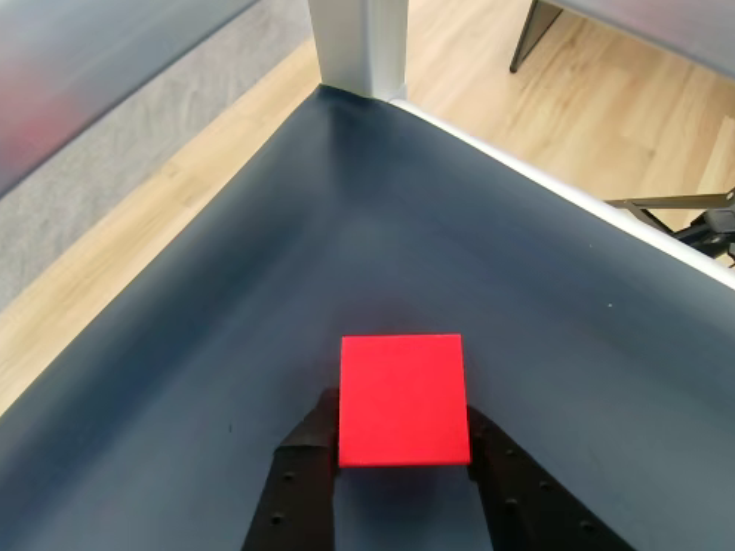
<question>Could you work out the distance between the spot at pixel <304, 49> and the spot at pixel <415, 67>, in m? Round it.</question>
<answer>0.42</answer>
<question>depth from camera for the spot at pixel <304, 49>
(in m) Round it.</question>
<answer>1.34</answer>
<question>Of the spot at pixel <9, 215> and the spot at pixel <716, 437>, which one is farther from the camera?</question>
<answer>spot at pixel <9, 215></answer>
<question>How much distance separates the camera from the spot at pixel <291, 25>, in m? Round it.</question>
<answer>1.28</answer>
